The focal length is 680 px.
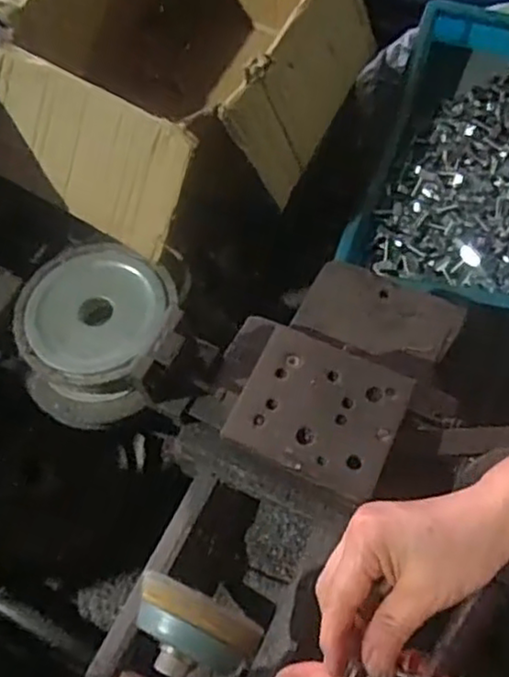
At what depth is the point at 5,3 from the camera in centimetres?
71.6

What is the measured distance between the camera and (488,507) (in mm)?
354

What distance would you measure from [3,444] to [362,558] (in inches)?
17.96

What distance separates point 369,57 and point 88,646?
73.2cm

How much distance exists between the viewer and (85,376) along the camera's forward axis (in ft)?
2.158

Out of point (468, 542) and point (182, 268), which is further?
point (182, 268)

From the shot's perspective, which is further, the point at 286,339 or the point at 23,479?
the point at 23,479

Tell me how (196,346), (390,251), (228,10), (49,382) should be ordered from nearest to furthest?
(196,346) → (49,382) → (390,251) → (228,10)

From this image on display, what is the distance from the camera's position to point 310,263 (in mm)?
838

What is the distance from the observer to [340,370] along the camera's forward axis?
0.487 meters

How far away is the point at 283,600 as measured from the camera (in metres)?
0.493

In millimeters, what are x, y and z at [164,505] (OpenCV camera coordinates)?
(-93, 174, 718)

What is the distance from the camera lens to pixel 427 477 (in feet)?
1.584

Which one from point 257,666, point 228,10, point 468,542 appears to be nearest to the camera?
point 468,542

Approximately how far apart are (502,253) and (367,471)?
402 mm

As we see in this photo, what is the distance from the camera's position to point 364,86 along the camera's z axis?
879mm

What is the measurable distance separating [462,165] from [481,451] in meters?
0.445

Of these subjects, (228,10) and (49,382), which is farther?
(228,10)

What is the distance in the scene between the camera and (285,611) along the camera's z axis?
19.04 inches

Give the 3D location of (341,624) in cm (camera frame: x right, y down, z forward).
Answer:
(4.6, 15.1, 36.0)

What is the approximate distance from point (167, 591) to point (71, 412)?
13.36 inches

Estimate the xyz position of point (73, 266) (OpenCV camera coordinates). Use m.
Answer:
(-0.187, -0.075, 0.712)

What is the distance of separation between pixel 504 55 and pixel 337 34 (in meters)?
0.232
